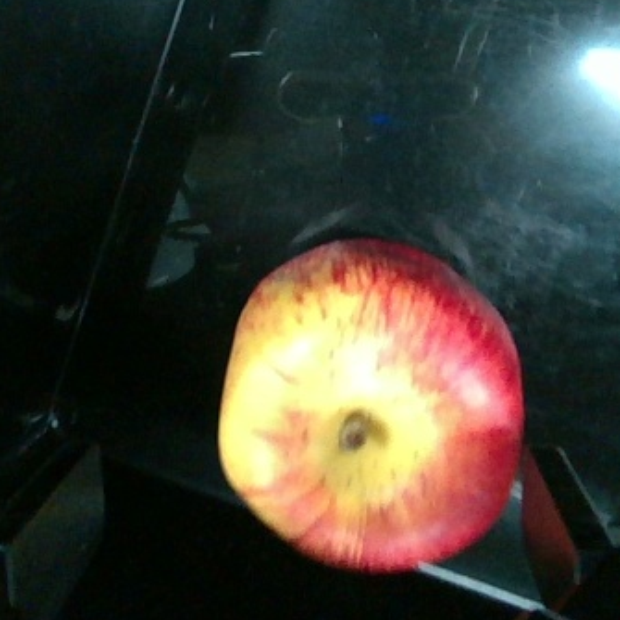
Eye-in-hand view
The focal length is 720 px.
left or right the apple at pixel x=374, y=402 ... right
